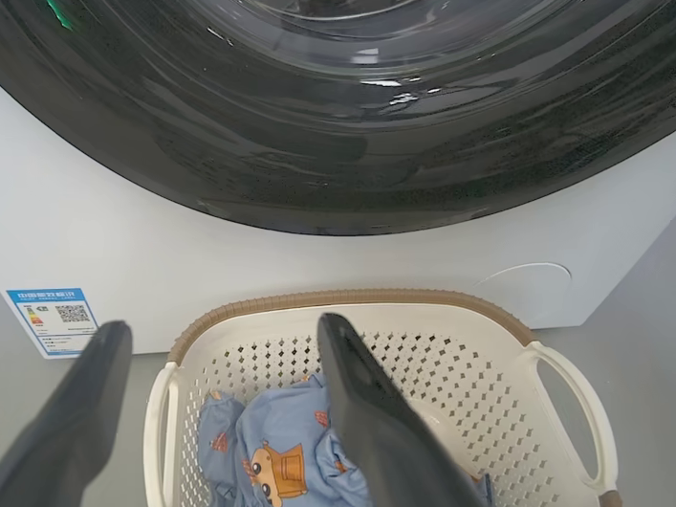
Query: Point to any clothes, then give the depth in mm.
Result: column 288, row 478, 343 mm
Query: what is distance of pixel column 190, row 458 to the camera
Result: Roughly 356 mm
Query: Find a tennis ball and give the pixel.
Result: I can't find the tennis ball in this picture.
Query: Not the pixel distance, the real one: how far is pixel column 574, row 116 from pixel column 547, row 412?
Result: Roughly 205 mm
